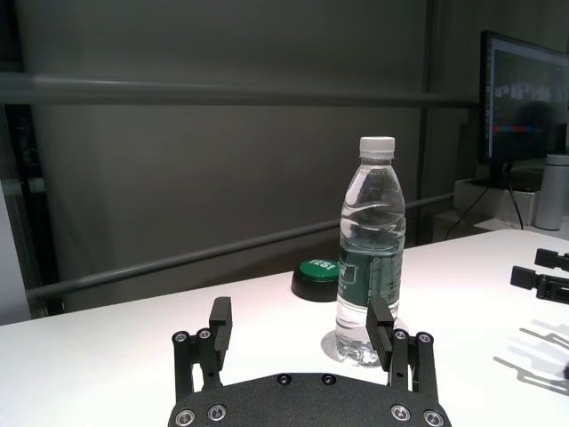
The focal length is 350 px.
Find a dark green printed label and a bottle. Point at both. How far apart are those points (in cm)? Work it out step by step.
Dark green printed label: at (368, 276), depth ≈ 32.5 cm
Bottle: at (372, 222), depth ≈ 31.5 cm
Gap in the image plane ≈ 5.0 cm
Depth gap = 32.5 − 31.5 = 1.0 cm
Straight-line distance = √(gap in the image plane² + depth gap²) = √(5.0² + 1.0²) = 5.1 cm
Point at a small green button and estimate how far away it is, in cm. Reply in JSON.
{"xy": [316, 270], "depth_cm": 48.5}
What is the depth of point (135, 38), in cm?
76.3
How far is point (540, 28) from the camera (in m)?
1.482
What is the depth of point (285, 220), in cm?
106.0
